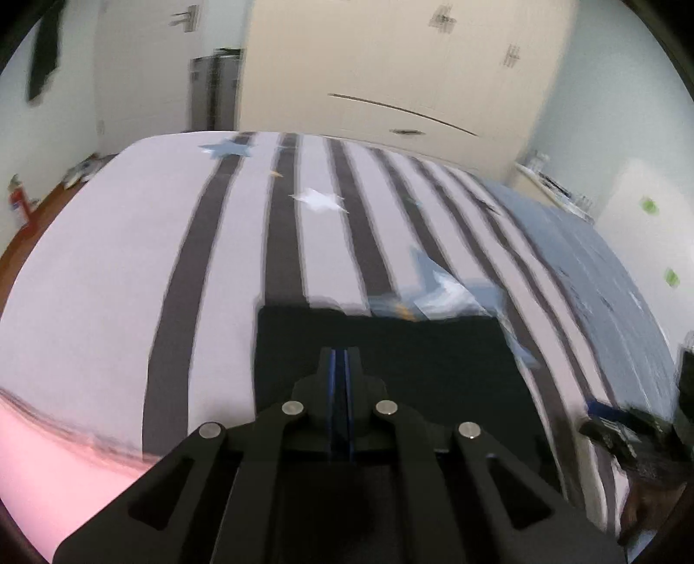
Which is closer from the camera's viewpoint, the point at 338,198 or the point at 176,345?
the point at 176,345

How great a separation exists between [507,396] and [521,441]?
0.035 metres

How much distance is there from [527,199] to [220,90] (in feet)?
3.988

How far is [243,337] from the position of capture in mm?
143

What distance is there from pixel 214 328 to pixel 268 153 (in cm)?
26.3

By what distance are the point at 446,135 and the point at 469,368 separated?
1.240 meters

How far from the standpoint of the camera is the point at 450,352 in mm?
160

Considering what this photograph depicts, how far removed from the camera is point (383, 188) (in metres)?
0.309

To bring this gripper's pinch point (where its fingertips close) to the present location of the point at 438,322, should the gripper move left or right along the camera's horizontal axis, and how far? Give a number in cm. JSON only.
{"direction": "right", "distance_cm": 6.8}

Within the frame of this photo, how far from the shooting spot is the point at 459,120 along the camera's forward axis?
997 mm

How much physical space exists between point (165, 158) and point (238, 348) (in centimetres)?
30.9

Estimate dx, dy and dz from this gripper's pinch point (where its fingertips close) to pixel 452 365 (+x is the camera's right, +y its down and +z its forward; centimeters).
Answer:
(6.9, 1.7, 2.1)

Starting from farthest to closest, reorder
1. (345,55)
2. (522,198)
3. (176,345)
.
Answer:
(345,55)
(522,198)
(176,345)

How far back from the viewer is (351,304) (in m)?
0.177

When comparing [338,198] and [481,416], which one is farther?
[338,198]

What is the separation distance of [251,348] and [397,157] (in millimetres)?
389

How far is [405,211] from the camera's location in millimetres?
283

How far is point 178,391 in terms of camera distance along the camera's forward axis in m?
0.109

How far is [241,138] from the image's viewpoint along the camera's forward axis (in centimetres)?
34.0

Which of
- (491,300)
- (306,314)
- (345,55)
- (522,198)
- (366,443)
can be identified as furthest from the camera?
(345,55)

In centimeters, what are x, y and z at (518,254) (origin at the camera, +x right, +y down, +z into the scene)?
(23.0, -3.7, 29.4)

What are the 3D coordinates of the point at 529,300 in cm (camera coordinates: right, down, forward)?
(19.9, 2.0, 23.4)

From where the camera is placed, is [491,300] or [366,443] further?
[491,300]

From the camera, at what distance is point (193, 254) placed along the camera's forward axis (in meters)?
0.182

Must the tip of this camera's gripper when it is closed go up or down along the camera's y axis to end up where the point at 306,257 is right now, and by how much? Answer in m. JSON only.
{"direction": "up", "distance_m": 0.054}

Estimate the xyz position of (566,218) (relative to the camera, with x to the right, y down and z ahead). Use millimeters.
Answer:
(610, -172, 521)

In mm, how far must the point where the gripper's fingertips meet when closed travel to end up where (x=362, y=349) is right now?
24
